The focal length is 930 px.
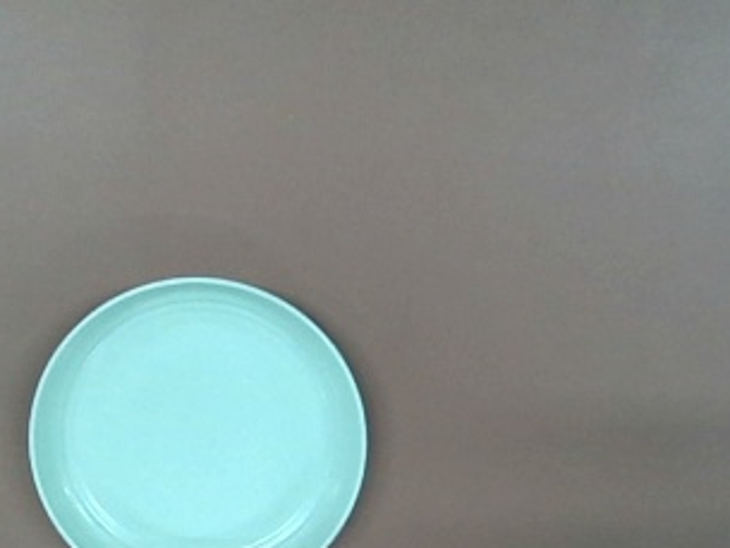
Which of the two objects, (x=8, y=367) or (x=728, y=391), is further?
(x=728, y=391)

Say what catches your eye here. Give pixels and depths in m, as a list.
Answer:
- green plate [199,436]: 0.553 m

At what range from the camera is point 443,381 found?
0.569m

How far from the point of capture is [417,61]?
1.813ft

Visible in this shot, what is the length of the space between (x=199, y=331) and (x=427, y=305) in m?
0.137

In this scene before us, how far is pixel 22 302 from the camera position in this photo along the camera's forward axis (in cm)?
54.2

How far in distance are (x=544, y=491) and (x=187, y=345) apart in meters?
0.240

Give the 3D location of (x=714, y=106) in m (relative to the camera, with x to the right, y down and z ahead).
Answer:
(0.201, -0.095, 0.570)

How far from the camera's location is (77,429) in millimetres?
542

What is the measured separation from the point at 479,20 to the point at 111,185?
0.232 metres

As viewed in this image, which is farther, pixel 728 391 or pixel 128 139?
pixel 728 391

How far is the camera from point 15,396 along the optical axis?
21.48 inches

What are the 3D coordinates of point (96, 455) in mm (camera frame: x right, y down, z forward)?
(-164, 111, 546)

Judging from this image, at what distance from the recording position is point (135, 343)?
0.544m

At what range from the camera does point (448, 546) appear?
0.578m

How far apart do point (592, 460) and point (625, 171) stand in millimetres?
176

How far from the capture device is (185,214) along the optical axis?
1.795ft
